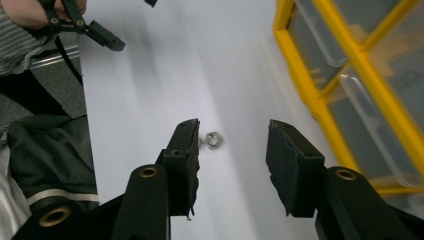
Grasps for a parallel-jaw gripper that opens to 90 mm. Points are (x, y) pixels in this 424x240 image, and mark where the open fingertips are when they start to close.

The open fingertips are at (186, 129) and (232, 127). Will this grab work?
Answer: No

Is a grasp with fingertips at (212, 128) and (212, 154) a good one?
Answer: Yes

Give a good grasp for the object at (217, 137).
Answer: [[197, 144], [228, 138]]

